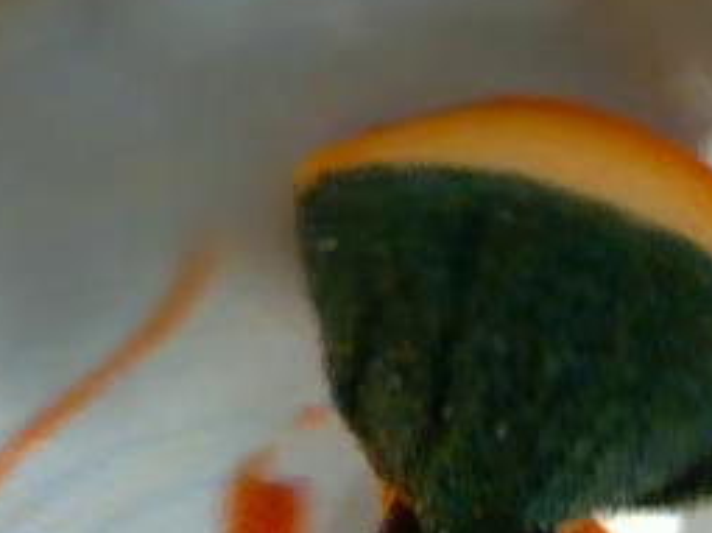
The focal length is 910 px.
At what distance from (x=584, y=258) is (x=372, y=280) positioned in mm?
20

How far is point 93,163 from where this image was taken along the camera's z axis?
0.304 ft

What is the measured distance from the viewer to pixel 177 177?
0.319ft

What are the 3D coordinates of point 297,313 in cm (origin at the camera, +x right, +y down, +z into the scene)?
(-0.7, 0.6, 11.0)

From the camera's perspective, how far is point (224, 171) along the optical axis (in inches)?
3.91

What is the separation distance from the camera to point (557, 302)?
3.18 inches

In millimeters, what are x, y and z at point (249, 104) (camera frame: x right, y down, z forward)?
(-11, -17, 97)

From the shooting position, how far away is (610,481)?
82 millimetres

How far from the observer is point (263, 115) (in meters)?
0.10

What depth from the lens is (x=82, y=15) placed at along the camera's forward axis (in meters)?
0.09

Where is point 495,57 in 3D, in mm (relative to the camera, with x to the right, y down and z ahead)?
(17, -25, 107)

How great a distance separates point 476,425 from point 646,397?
0.02 meters

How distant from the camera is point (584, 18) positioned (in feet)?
0.36

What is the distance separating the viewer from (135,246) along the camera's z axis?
9.9cm

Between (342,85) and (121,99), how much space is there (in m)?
0.02
